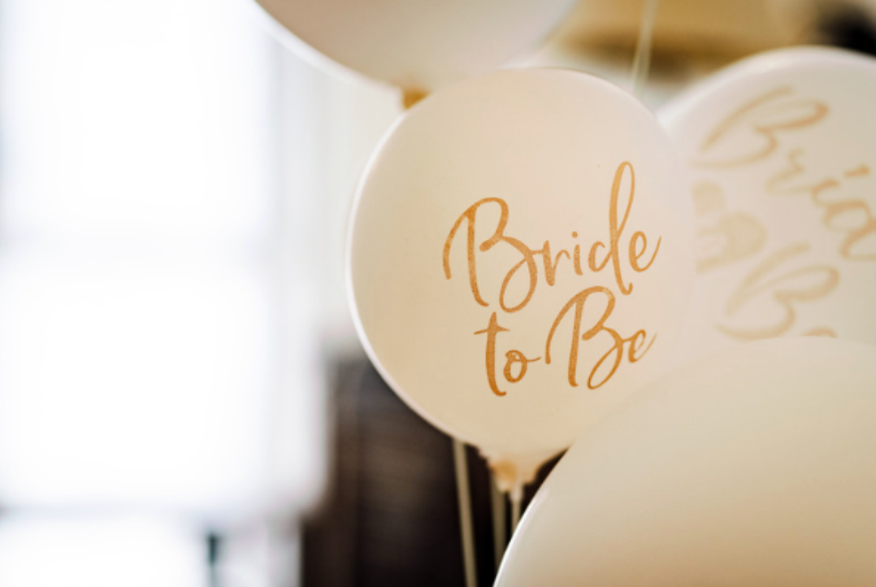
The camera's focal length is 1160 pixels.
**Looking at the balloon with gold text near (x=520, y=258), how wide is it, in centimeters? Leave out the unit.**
24

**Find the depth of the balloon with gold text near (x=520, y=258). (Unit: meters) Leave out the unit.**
0.80

